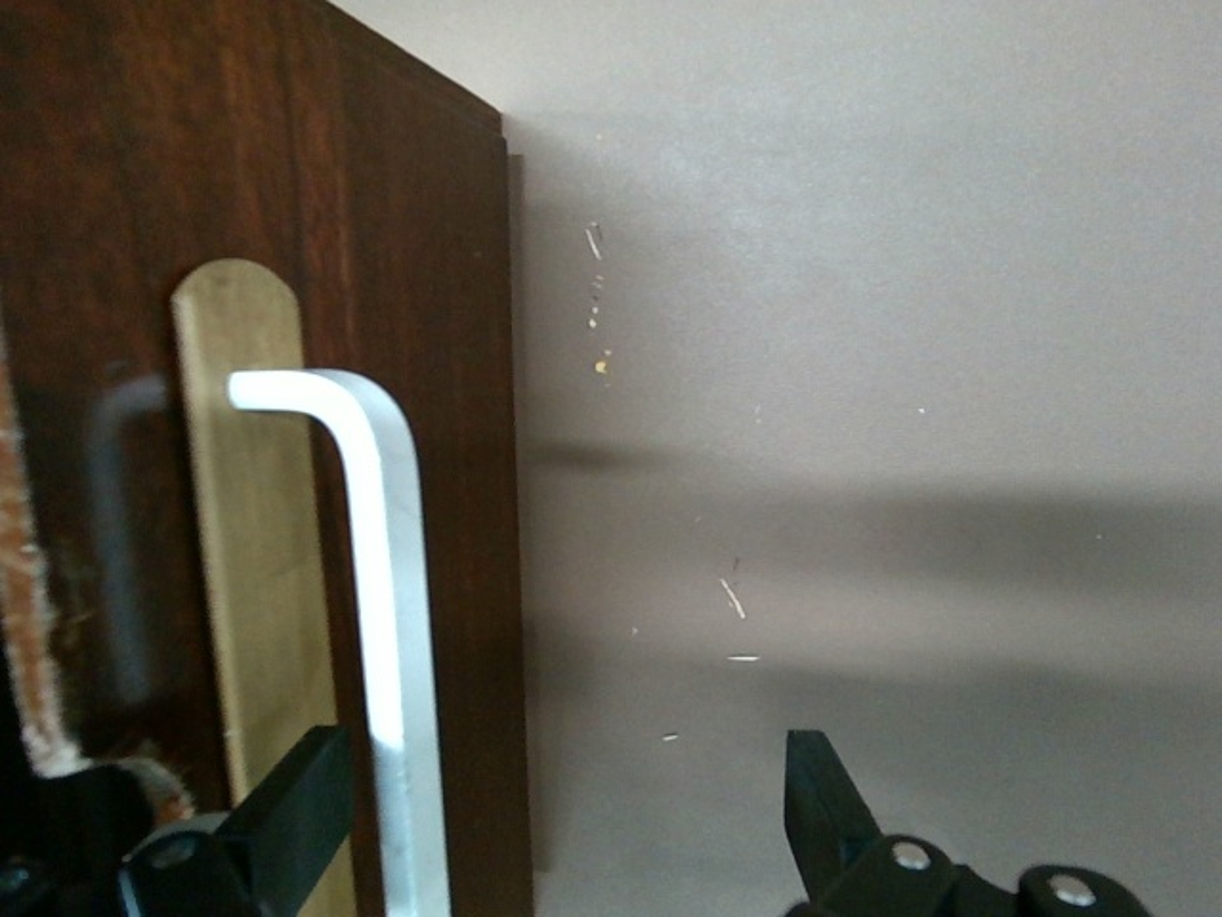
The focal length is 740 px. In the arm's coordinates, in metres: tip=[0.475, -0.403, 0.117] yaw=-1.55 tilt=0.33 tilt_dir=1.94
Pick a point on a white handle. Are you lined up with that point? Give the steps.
White handle: pixel (367, 425)
Where the gripper would land: (691, 566)
Offset right in the picture ≈ -0.024 m
Offset up in the picture ≈ 0.076 m
Picture right, in the arm's axes = (cos(yaw), sin(yaw)) = (cos(-1.55), sin(-1.55)) = (0.021, -1.000)
Picture up, in the arm's axes = (-sin(yaw), cos(yaw)) = (1.000, 0.021)
Move = offset right · picture right + offset up · picture up = -0.024 · (0.021, -1.000) + 0.076 · (1.000, 0.021) = (0.075, 0.026) m
Target = tip + move = (0.475, -0.403) + (0.075, 0.026) = (0.550, -0.377) m
Distance to move = √(0.075² + 0.026²) = 0.079 m
Lined up (within 0.02 m)? 0.079 ≥ 0.02, so no
